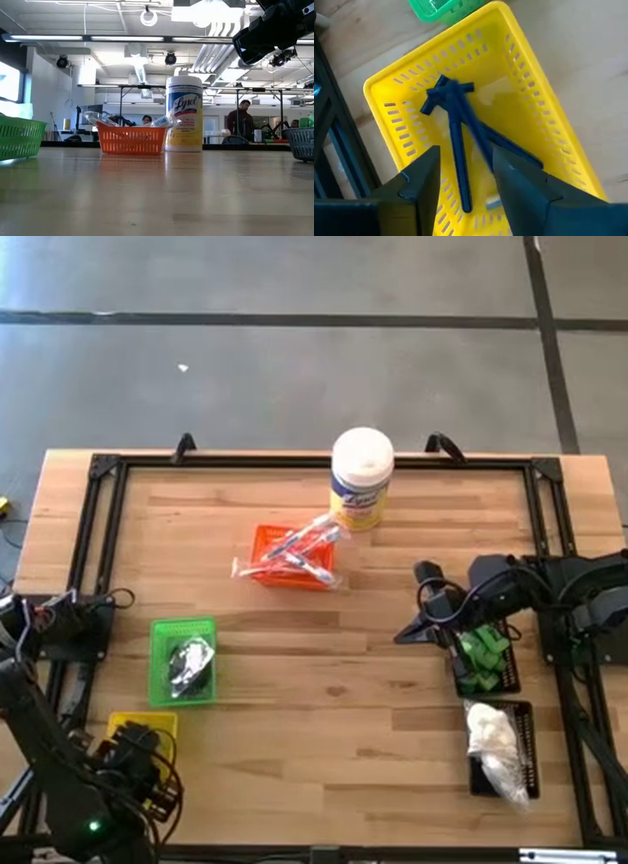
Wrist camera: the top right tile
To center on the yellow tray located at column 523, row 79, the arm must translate right.
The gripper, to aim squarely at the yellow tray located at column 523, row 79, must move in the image up.
